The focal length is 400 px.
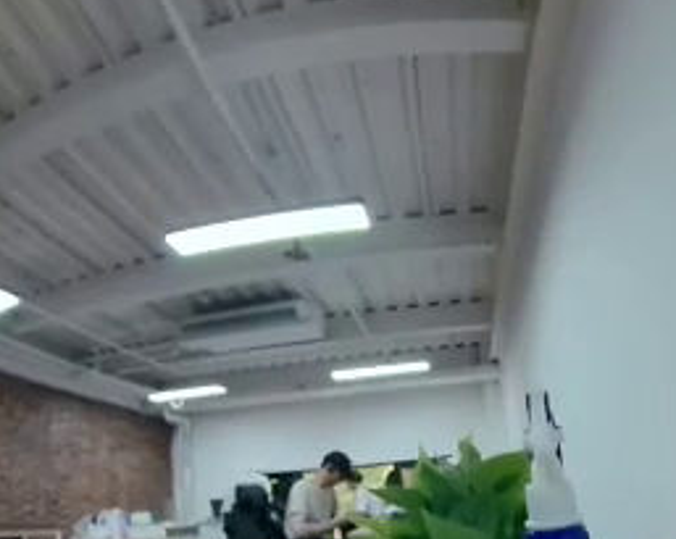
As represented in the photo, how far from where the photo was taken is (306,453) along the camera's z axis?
4.597m

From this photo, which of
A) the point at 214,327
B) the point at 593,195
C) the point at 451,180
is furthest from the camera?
the point at 214,327

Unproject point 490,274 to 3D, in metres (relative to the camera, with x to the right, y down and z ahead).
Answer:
(1.567, 0.011, 4.070)

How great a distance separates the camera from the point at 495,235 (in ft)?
10.657

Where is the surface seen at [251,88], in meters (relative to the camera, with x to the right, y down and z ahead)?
(-0.544, -1.042, 2.493)

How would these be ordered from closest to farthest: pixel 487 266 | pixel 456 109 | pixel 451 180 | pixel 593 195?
pixel 593 195
pixel 456 109
pixel 451 180
pixel 487 266

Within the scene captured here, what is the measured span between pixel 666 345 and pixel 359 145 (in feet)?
8.014

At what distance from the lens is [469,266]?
12.926 ft

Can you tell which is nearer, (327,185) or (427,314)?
(327,185)

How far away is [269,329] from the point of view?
14.806ft

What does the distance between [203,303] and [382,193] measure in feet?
8.288

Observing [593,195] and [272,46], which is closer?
[593,195]

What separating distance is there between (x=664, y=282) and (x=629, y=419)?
469 mm

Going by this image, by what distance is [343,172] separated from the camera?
308.1cm

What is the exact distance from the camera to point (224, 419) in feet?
16.840

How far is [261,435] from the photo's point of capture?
4880 millimetres

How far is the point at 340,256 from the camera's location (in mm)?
3571

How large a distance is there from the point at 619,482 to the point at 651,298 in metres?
0.681

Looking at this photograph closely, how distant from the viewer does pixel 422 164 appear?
2.938m

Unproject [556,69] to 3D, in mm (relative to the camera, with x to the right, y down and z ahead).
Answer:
(903, -994, 1661)

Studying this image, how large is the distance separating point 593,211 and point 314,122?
190.7 centimetres

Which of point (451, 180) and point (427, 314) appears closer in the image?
point (451, 180)

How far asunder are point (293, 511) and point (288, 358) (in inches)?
99.29
